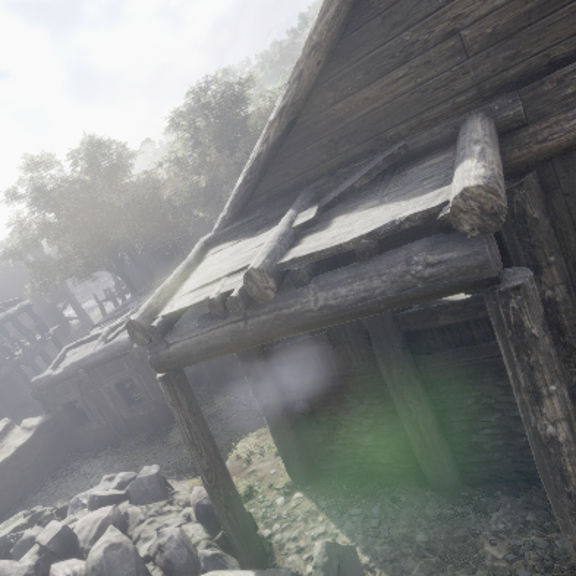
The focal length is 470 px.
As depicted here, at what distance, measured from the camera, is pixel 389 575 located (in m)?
6.37

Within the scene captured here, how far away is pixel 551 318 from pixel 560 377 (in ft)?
5.84

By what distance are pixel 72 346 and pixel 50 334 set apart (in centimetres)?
1235

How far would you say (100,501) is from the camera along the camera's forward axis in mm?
8856

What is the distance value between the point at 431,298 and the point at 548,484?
2103 mm

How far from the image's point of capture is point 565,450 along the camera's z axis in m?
4.47

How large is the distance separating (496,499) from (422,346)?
8.04ft

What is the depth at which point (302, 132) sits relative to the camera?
6791 mm

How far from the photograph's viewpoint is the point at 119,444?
553 inches

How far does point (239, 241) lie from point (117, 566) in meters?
5.47

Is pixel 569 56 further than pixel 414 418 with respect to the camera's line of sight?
No

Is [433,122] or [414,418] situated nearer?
[433,122]

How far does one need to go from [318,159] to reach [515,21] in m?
2.56

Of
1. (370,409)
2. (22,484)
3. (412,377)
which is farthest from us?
(22,484)

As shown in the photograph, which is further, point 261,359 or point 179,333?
point 261,359

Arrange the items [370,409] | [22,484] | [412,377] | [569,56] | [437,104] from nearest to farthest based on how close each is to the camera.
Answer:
[569,56]
[437,104]
[412,377]
[370,409]
[22,484]

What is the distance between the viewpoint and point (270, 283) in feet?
17.2

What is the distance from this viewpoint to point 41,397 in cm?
1436

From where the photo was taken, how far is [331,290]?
4959 mm

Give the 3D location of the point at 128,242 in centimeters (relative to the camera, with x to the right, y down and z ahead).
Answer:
(-1025, -283, 2905)

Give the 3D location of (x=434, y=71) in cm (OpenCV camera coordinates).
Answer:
(164, -248, 595)

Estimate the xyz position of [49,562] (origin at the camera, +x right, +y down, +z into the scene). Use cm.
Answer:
(-431, 495, 760)

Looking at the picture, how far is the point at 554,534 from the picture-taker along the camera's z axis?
20.3 feet
